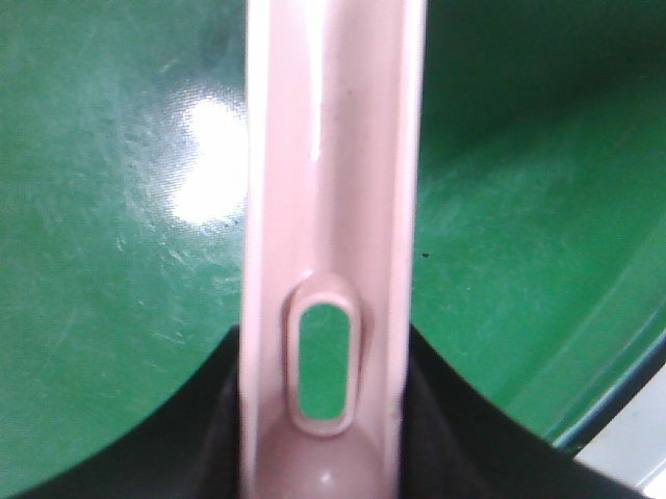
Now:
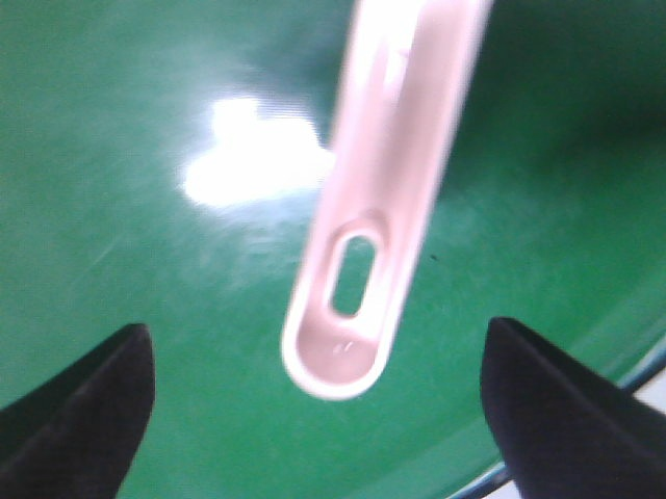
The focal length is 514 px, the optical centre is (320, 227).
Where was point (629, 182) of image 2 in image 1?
[624, 126]
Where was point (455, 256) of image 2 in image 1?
[449, 248]
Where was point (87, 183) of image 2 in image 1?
[27, 258]
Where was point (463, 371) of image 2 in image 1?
[486, 366]
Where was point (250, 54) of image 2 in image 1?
[166, 77]
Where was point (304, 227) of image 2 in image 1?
hidden
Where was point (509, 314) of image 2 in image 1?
[522, 296]
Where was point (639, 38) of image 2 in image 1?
out of view
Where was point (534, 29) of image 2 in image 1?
out of view
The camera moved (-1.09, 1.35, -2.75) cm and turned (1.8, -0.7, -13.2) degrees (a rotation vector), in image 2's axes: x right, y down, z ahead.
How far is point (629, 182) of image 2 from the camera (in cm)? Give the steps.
Same point in image 1: (624, 126)
Lens distortion: small
Without the rotation = (624, 126) rotated by (-1.8, 0.7, 13.2) degrees = (645, 215)
Parallax in y = 215 - 182 = 33 px
Pixels from centre = 215 - 227 = -12 px
Depth = (focal length × move down - pixels from centre × move ahead) / parallax = (514 × 1.35 - (-12) × (-2.75)) / 33 = (693.9 - 33) / 33 = 660.9 / 33 = 20.0 cm
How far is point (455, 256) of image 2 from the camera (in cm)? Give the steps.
Same point in image 1: (449, 248)
Lens distortion: small
Without the rotation = (449, 248) rotated by (-1.8, 0.7, 13.2) degrees = (446, 294)
Parallax in y = 294 - 256 = 38 px
Pixels from centre = 294 - 227 = 67 px
Depth = (focal length × move down - pixels from centre × move ahead) / parallax = (514 × 1.35 - 67 × (-2.75)) / 38 = (693.9 - (-184.25)) / 38 = 878.15 / 38 = 23.1 cm
